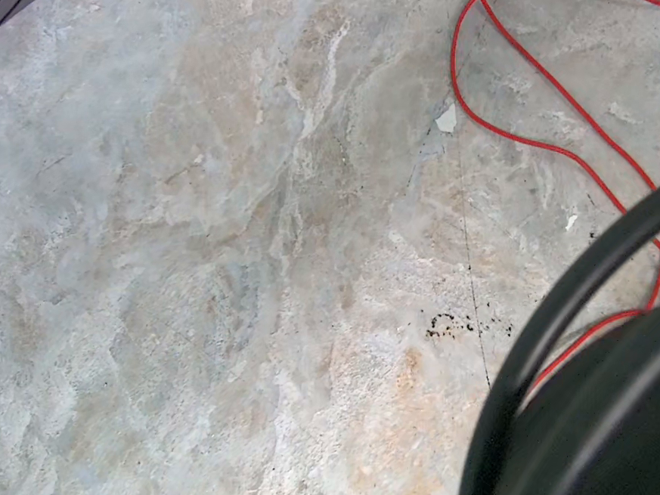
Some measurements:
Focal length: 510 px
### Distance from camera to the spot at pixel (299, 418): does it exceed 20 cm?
yes

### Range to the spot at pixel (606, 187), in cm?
30.8 cm

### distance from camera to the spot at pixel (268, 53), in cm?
43.0 cm

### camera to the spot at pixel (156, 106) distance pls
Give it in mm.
455 mm

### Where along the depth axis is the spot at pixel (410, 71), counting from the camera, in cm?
38.2 cm

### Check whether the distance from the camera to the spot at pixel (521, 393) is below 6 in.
yes

